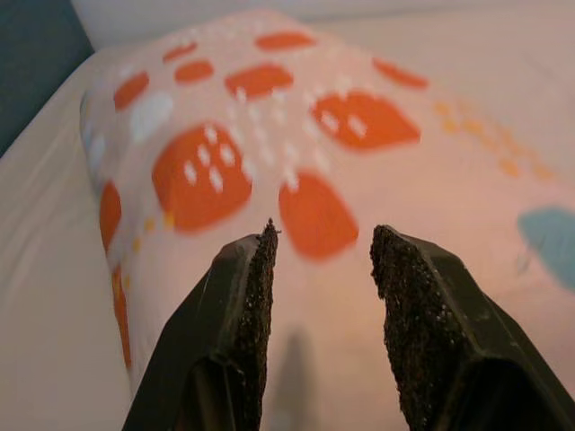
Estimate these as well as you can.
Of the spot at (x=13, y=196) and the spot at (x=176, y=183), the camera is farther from the spot at (x=13, y=196).
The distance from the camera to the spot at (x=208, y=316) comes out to 66 mm.
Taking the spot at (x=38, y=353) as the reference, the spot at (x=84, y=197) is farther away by 176 mm.
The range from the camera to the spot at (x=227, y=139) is 262 mm.
